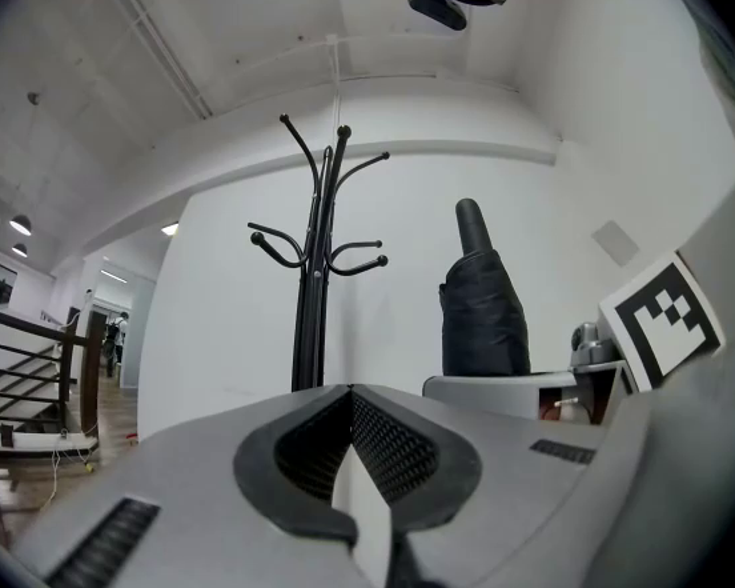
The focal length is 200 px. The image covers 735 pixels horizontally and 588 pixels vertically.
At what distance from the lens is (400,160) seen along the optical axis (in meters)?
0.907

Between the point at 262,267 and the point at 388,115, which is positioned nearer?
the point at 262,267

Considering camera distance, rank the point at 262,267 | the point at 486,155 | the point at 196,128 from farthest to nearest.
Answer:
the point at 196,128 > the point at 486,155 > the point at 262,267

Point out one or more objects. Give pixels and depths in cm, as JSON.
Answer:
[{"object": "coat stand", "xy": [317, 272], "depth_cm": 35.8}, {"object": "umbrella", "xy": [482, 300], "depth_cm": 13.7}]

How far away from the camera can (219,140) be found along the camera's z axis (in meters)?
1.179

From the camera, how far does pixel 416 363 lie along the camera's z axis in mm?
608

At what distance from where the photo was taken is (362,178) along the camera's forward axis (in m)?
0.886

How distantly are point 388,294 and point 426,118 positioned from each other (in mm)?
1114

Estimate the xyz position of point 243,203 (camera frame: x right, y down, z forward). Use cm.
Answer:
(-69.0, -50.3, 93.1)

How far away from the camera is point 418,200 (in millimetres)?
810

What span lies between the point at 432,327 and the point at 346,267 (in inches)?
14.24

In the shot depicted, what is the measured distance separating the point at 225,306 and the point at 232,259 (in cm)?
23.0

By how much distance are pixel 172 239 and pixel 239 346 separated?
975 millimetres

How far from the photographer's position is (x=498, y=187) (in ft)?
2.646

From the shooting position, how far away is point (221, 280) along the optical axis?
781 mm

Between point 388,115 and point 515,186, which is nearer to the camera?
point 515,186

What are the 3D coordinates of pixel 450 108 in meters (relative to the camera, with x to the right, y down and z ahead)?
(0.570, -1.186, 0.965)

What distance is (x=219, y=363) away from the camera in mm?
662
